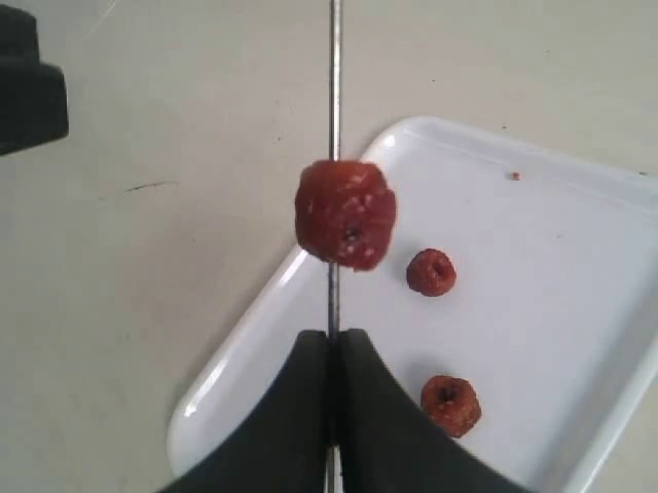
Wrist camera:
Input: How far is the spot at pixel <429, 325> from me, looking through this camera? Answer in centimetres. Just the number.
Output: 25.5
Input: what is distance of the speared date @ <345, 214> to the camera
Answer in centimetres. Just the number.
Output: 10.0
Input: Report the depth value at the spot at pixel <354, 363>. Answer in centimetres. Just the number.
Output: 9.8
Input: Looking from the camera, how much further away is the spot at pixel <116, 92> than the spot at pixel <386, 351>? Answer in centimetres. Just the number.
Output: 28.0
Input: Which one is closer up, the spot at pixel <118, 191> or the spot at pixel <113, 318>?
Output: spot at pixel <113, 318>
